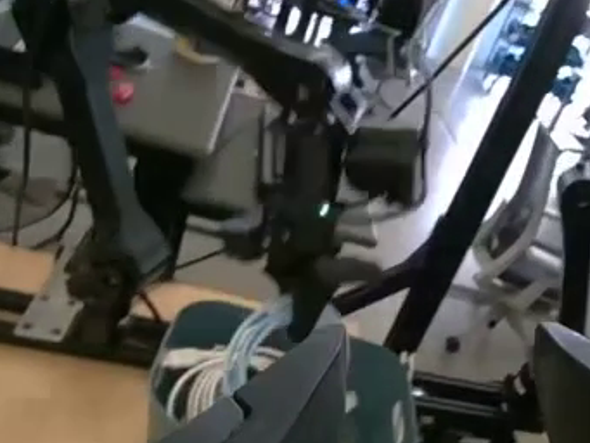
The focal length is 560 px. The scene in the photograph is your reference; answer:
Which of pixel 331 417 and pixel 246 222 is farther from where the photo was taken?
pixel 246 222

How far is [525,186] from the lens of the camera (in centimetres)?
242.2

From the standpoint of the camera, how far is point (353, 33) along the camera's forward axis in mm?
2828

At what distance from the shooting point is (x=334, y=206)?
0.514 meters

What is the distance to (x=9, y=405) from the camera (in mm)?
621

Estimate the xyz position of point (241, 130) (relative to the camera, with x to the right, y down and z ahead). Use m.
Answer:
(-0.107, -0.191, 1.229)

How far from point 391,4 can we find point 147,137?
240.0 centimetres

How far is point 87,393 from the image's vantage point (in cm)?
65.9

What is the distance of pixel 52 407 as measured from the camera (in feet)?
2.077

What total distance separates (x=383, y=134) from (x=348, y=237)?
0.329 ft

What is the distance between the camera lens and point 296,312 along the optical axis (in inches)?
21.52

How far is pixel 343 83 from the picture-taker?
515 mm

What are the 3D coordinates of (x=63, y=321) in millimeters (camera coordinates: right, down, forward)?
(-270, 119, 712)

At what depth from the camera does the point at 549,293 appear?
2.270 metres

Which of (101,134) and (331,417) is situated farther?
(101,134)

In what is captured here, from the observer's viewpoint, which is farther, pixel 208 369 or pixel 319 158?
pixel 208 369

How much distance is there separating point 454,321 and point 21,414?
1996mm

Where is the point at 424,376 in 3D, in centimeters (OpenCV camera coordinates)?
(19.0, 22.6, 79.1)

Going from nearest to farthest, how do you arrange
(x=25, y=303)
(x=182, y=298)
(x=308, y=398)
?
1. (x=308, y=398)
2. (x=25, y=303)
3. (x=182, y=298)

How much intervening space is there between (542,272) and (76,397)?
6.469 feet

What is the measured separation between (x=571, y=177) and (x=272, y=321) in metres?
0.369

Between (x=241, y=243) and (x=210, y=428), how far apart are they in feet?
1.431

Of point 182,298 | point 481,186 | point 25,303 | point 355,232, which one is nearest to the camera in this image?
point 355,232
